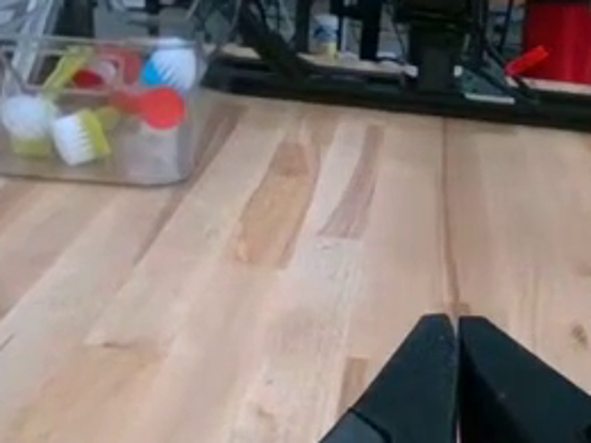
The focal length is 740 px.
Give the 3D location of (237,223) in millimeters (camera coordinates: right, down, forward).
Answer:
(-37, 2, 506)

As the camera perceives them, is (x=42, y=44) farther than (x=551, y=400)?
Yes

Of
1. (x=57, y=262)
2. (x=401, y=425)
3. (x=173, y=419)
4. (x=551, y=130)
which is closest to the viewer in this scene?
(x=401, y=425)

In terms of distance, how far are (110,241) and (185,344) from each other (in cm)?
12.0

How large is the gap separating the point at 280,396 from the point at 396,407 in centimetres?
28.3

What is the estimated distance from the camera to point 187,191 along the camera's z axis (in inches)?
21.53

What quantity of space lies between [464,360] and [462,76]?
698mm

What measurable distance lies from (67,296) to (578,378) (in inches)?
10.90

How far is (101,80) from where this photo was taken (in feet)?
1.71

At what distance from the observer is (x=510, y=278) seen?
0.45 meters

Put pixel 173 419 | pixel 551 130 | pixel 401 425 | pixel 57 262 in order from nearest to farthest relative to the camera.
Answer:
pixel 401 425
pixel 173 419
pixel 57 262
pixel 551 130

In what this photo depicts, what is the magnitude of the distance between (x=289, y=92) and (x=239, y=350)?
418mm

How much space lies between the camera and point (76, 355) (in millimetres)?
375

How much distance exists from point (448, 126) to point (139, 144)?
30.6 centimetres

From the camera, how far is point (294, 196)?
0.55m

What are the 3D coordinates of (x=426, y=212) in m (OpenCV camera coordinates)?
(0.096, -0.007, 0.531)

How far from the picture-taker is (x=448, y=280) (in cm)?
44.7

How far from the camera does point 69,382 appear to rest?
0.36m

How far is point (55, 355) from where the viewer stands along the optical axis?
37.5 cm

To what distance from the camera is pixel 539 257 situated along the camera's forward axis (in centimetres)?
47.7

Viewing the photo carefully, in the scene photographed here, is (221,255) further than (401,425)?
Yes

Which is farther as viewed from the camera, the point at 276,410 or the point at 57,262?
the point at 57,262

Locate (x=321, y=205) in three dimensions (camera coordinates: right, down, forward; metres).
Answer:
(0.020, -0.011, 0.536)
